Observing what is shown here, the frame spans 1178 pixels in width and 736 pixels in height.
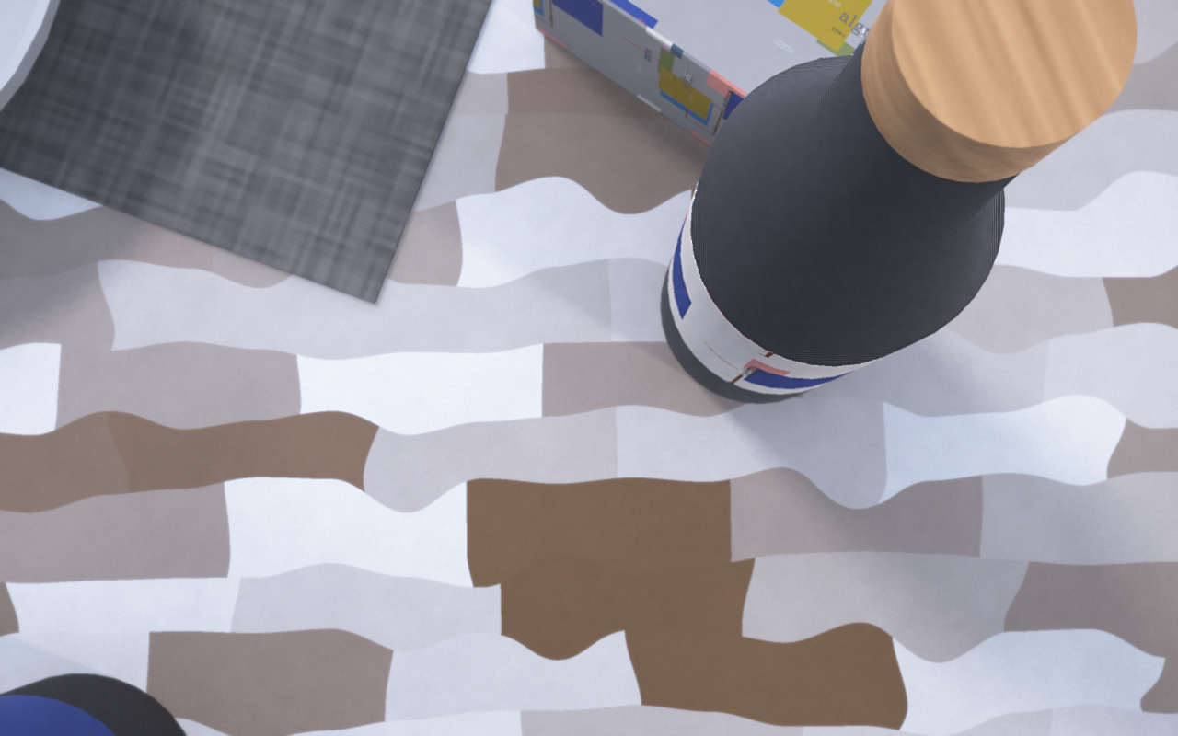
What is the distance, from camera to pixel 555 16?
1.202 feet

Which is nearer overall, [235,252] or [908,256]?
[908,256]

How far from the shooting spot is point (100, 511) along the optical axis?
1.230 feet

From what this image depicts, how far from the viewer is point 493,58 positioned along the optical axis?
38.9 cm

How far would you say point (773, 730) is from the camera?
369 mm

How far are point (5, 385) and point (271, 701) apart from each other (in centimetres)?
12.7

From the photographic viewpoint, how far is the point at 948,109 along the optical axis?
0.150 m

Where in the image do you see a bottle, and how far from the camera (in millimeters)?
(877, 187), 183 millimeters

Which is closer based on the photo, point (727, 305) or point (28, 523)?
point (727, 305)

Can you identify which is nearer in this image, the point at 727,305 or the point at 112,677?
the point at 727,305

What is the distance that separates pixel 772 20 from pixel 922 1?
18.4 cm

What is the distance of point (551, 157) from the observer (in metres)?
0.386

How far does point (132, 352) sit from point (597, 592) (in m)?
0.160

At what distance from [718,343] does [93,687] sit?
0.205m

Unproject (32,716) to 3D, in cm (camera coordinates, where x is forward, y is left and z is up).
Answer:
(31.1, 14.0, -8.7)

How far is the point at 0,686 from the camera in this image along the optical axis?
1.214 ft

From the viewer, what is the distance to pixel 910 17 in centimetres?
15.1

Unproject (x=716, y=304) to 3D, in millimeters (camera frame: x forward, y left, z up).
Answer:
(264, -27, 14)
